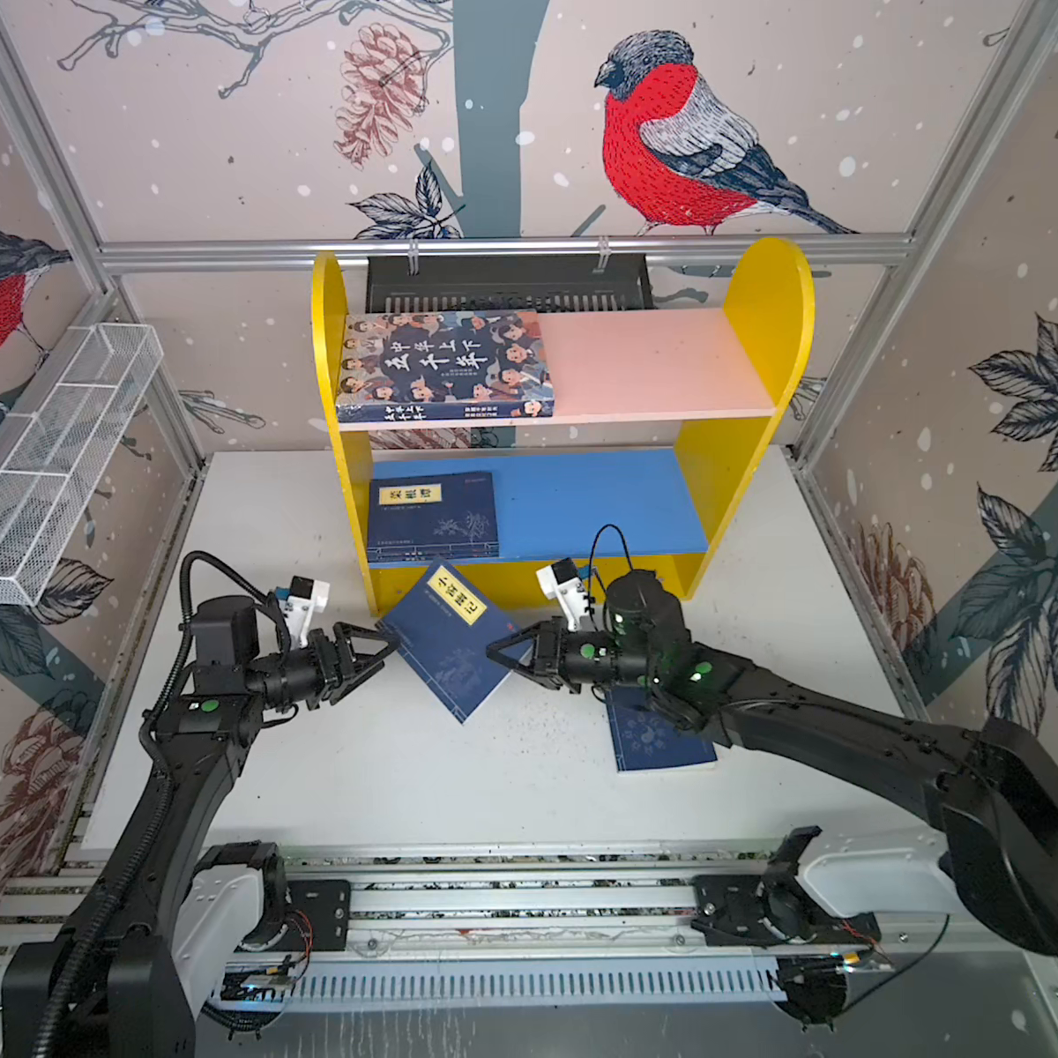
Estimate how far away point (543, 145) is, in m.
0.87
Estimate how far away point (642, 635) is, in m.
0.63
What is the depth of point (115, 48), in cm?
76.8
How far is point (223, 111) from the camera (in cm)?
81.8
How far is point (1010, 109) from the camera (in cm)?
78.8
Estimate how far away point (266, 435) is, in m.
1.22
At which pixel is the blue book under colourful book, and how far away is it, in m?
(422, 517), 0.928 m
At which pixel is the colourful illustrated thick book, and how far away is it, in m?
(398, 365), 0.723 m
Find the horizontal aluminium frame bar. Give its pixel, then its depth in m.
(819, 246), 0.925 m
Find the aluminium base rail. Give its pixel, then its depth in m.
(435, 934), 0.735 m
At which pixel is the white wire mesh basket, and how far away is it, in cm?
(2, 549), 70.6 cm
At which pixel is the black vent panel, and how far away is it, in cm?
(439, 284), 95.5 cm
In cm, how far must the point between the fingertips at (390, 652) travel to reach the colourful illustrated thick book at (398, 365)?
33.9
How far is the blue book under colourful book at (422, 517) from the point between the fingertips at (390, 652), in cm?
22.5
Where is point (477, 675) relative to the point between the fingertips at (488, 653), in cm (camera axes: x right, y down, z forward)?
-1.4, 2.4, -0.8
